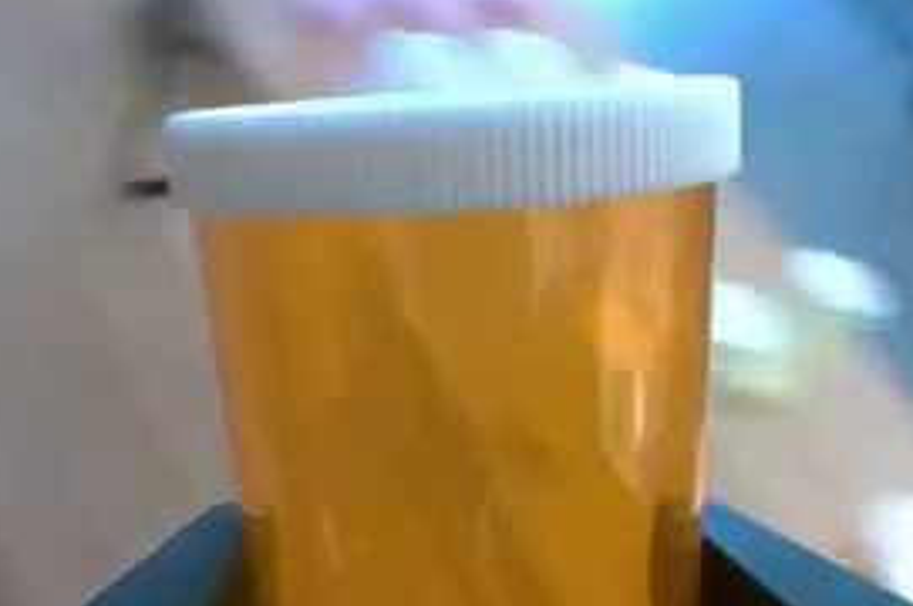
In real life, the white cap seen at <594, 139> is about 0.04 m long.
